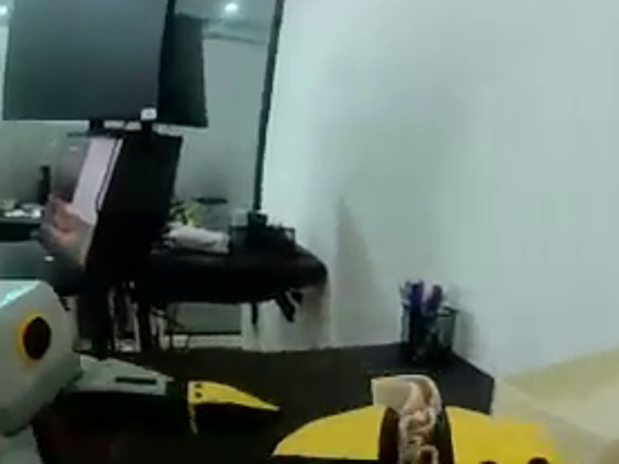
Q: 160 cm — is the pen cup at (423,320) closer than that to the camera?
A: yes
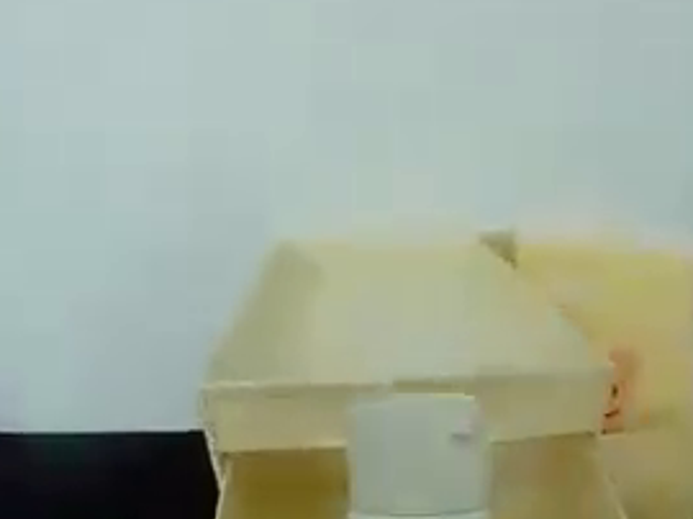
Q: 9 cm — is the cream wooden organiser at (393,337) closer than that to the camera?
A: no
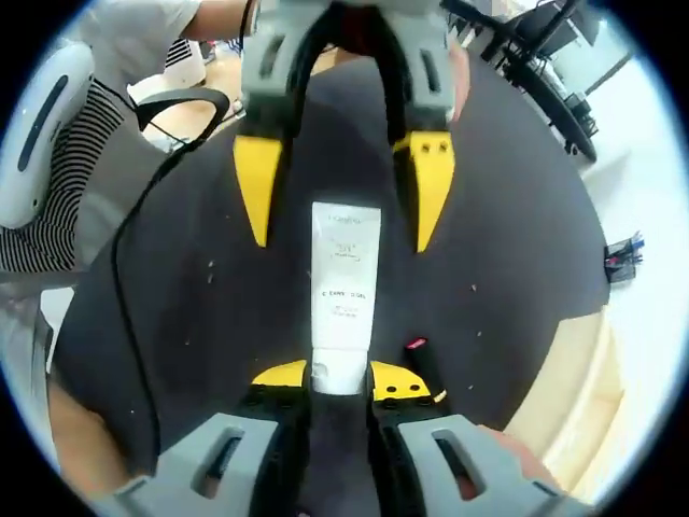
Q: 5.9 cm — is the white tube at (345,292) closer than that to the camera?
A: no
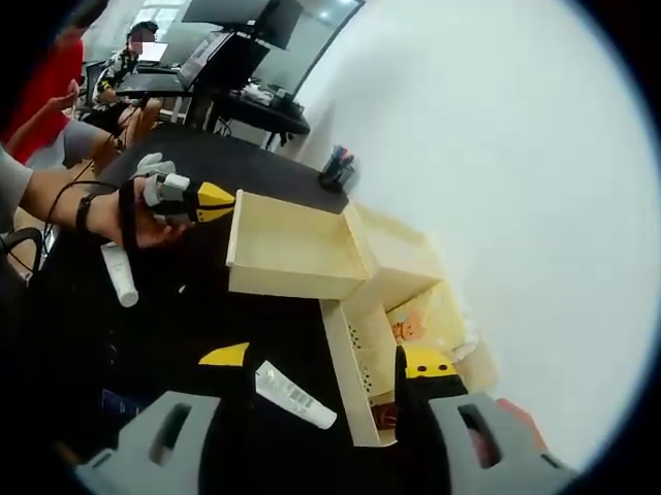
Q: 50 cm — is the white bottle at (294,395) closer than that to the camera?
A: yes
